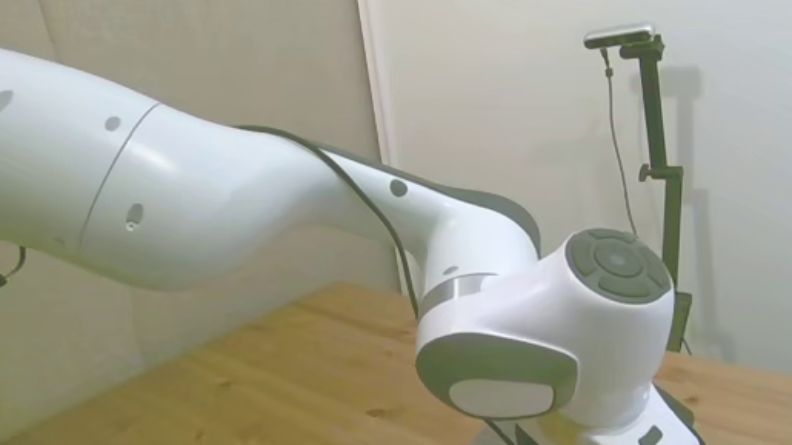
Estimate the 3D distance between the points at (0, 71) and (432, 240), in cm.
29.4
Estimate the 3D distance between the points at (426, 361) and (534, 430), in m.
0.20
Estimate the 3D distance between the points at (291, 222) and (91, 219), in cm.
13.0
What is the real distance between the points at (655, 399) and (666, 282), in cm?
13.5
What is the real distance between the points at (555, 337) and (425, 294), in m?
0.10
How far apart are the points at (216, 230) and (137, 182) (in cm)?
4.7
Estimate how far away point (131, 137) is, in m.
0.33
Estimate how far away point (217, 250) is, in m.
0.34
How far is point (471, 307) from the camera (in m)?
0.40
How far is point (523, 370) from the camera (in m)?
0.38
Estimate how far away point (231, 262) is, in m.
0.36
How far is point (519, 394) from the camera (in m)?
0.40
